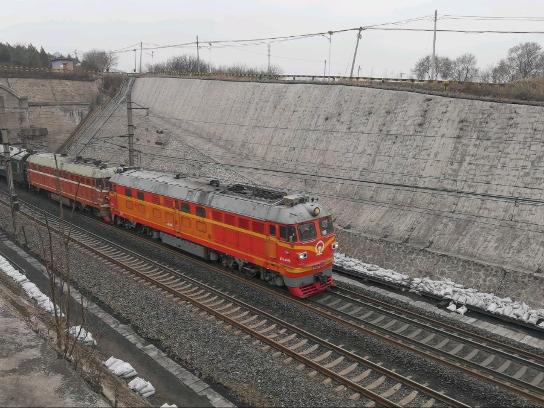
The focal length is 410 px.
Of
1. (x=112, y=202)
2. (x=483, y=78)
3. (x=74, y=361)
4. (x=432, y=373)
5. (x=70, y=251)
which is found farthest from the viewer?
(x=483, y=78)

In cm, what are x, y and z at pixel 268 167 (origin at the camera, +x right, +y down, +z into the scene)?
(-29, -256, 2849)

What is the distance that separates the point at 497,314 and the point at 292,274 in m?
7.18

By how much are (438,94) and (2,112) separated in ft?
77.0

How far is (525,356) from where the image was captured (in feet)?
39.2

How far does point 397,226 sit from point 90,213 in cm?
1981

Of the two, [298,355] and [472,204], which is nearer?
[298,355]

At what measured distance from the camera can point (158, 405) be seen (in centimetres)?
974

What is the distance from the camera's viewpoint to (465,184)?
19.7 meters

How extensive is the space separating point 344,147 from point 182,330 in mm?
16501

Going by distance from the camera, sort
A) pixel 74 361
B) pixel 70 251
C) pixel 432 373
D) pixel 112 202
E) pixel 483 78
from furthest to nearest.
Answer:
pixel 483 78 > pixel 112 202 > pixel 70 251 > pixel 432 373 > pixel 74 361

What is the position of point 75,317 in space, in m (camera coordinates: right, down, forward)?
(-6.70, 3.87, 13.70)

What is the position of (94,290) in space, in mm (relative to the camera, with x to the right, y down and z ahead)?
(-6835, 3329, 15536)

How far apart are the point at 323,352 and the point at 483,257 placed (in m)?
9.10

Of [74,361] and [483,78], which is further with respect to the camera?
[483,78]

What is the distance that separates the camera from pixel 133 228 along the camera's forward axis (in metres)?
23.8

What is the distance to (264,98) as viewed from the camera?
32.8 m

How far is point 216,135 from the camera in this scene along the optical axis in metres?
34.4

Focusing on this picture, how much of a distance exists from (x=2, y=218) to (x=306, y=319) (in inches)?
881

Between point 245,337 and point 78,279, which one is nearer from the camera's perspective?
point 245,337

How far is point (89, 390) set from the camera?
8045 mm

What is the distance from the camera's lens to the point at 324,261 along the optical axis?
15.3 m

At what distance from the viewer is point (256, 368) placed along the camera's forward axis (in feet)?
35.3
